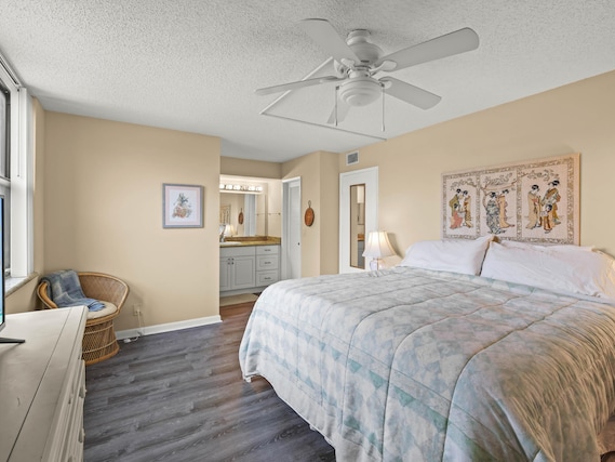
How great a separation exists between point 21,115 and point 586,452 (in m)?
4.24

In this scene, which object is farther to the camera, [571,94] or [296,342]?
[571,94]

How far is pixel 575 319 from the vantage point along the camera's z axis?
1.61 meters

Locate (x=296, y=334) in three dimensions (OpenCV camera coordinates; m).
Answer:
(-0.07, 0.70, 2.10)

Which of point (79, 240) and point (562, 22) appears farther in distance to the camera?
point (79, 240)

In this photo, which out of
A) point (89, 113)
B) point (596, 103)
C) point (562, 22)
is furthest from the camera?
point (89, 113)

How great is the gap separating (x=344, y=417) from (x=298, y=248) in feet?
14.1

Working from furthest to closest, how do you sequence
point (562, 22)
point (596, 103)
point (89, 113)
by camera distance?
point (89, 113), point (596, 103), point (562, 22)

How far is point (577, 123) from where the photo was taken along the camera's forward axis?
2447 millimetres

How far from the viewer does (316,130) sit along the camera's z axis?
3813 millimetres

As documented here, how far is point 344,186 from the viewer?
4970mm

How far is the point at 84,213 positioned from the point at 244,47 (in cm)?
268

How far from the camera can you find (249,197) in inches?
260

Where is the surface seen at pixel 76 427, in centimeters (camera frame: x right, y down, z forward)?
(-82, 70, 114)

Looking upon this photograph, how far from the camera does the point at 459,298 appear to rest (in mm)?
2081

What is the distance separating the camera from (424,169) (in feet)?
12.1

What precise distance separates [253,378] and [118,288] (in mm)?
1976

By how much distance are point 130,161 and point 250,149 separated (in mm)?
1722

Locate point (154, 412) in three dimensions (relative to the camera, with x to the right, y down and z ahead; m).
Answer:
(-1.08, 1.28, 2.24)

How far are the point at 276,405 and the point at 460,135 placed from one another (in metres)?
3.14

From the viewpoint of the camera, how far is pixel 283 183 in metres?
5.99

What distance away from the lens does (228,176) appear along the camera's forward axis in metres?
5.49

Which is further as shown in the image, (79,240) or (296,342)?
(79,240)
